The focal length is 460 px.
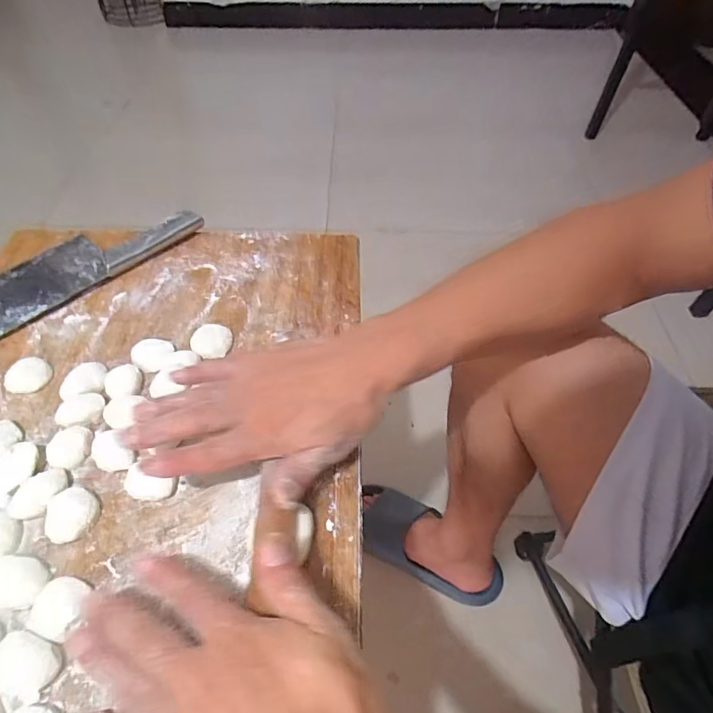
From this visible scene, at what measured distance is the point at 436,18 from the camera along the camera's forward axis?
2345 mm

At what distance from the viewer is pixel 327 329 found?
1.479 ft

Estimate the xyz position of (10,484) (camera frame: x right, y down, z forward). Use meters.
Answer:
(-0.254, 0.094, 0.329)

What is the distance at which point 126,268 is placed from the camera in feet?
1.60

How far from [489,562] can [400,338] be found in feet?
1.55

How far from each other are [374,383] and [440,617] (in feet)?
1.82

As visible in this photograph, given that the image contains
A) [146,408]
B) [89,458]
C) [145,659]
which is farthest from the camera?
[89,458]

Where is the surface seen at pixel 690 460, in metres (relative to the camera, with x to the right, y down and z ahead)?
(0.295, 0.093, 0.417)

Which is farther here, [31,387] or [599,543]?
[599,543]

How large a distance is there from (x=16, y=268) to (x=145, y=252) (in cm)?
13.4

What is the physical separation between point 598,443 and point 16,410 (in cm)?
51.2

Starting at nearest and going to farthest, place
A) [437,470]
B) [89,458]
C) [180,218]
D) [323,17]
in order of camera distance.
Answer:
[89,458] → [180,218] → [437,470] → [323,17]

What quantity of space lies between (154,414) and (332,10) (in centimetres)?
263.7

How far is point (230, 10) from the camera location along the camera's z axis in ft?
7.51

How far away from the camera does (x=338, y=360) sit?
33.3 cm

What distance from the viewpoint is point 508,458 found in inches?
20.02

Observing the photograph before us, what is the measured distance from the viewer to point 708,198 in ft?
0.98

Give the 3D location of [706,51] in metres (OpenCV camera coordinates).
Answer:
(1.054, -0.918, 1.480)

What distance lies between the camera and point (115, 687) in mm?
225

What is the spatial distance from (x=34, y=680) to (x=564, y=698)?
687mm

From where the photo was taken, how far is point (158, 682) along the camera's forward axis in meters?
0.22

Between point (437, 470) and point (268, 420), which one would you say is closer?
point (268, 420)

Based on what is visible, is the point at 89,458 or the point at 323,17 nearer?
the point at 89,458
